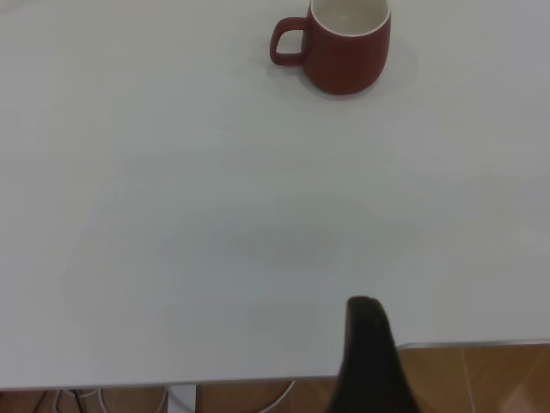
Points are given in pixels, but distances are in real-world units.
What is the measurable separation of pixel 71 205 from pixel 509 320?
412 millimetres

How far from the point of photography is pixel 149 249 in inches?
19.13

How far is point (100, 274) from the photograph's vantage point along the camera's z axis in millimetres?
476

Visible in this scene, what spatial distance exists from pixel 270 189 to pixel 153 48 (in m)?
0.221

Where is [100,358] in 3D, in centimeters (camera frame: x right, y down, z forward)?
(-15.2, 12.2, 44.6)

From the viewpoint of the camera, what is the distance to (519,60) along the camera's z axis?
589 mm

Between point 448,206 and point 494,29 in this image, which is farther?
point 494,29

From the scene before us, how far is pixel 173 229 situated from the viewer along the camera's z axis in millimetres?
495

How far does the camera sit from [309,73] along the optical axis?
55.6 centimetres

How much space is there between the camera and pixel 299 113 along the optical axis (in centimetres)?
55.5

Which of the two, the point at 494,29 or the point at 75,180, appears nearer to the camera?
the point at 75,180

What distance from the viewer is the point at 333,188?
51.7cm

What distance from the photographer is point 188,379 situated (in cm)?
44.0

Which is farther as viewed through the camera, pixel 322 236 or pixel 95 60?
pixel 95 60

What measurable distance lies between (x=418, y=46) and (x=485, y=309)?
30.2 centimetres

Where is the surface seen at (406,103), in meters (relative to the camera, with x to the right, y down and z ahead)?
(0.133, -0.116, 0.562)

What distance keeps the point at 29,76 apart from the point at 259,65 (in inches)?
9.73

